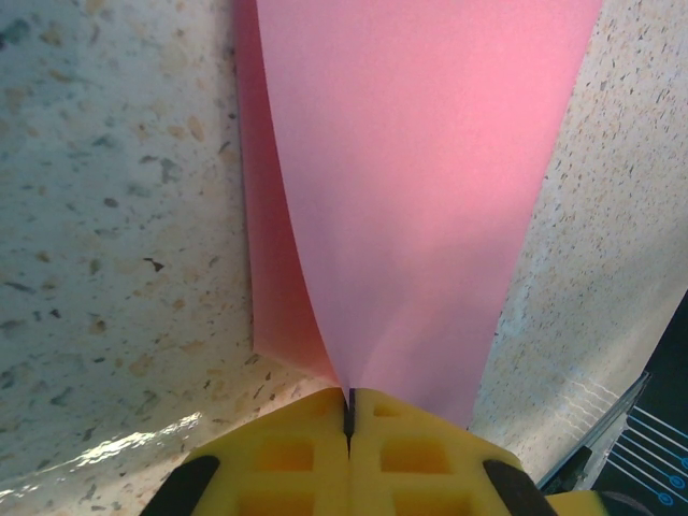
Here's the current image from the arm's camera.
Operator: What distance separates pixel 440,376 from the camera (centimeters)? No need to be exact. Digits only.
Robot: 15
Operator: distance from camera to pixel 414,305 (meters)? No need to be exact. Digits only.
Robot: 0.12
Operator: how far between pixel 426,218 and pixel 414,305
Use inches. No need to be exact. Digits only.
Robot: 1
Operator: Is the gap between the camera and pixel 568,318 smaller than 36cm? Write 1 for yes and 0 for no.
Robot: 1
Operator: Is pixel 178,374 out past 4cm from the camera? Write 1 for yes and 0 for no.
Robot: 1
